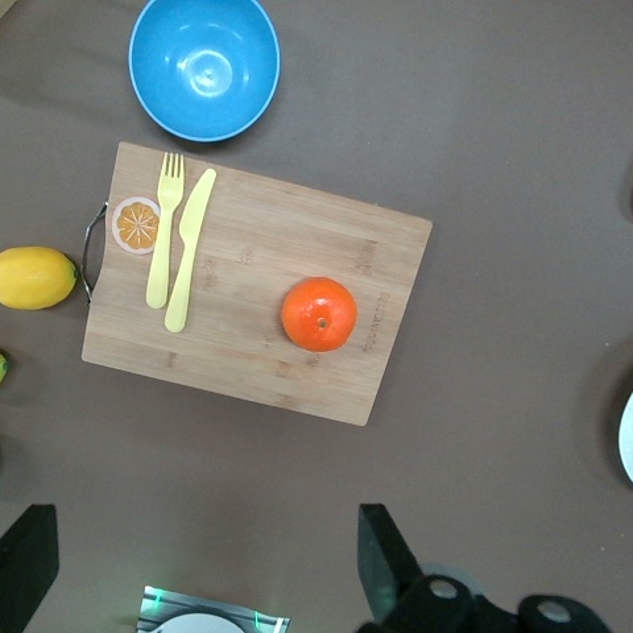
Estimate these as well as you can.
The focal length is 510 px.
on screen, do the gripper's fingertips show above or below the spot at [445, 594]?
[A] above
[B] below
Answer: [A]
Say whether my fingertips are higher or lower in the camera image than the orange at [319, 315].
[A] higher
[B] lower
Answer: [B]
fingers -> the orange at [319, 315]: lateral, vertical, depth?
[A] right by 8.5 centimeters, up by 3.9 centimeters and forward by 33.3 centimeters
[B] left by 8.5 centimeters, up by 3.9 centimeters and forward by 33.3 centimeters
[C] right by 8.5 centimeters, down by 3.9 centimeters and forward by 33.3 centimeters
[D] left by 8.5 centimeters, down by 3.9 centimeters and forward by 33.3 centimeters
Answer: [A]
